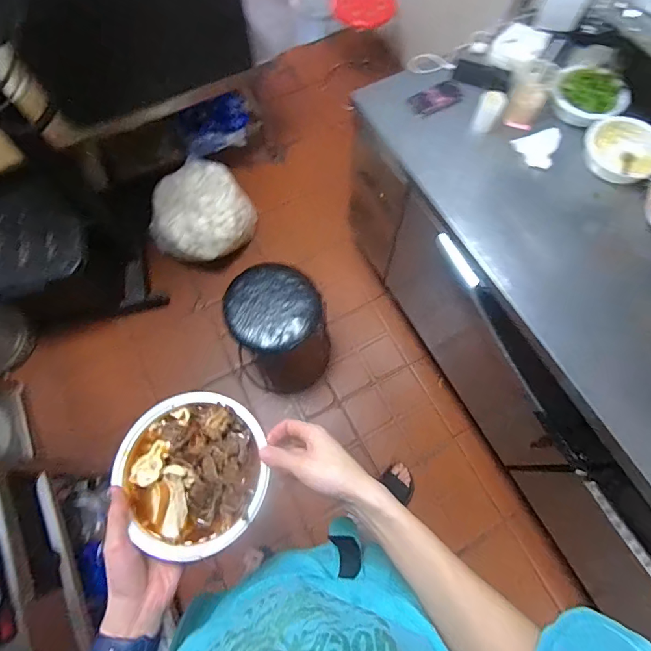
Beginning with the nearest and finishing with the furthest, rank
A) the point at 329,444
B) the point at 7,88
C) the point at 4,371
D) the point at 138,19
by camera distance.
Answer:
the point at 329,444 → the point at 7,88 → the point at 138,19 → the point at 4,371

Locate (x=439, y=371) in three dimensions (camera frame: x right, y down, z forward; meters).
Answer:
(0.433, 0.171, 1.598)

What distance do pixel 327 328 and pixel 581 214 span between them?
92.3 cm

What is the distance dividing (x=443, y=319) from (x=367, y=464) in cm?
60.3

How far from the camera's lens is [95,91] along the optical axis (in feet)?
4.08

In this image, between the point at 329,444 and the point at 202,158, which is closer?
the point at 329,444

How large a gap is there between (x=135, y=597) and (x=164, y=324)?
51.29 inches

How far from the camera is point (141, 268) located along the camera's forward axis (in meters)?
1.67

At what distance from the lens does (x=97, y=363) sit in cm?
159.4

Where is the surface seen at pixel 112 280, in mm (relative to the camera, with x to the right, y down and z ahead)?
(-857, -184, 1686)

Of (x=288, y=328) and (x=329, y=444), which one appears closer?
(x=329, y=444)

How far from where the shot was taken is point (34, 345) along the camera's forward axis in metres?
1.57

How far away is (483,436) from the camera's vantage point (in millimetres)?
1492

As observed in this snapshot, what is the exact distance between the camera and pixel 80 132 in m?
1.32

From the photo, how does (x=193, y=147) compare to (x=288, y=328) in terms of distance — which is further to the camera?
(x=193, y=147)

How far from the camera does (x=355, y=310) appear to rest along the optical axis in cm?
164.8

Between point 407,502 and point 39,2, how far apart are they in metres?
1.75

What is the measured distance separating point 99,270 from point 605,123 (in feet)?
5.70

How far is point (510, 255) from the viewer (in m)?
1.21

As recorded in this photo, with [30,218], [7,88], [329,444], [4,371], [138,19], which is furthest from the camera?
[4,371]

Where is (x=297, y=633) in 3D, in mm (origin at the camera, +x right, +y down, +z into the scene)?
(-22, 241, 351)

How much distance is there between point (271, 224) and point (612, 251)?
125.6cm

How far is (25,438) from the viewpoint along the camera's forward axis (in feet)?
4.74
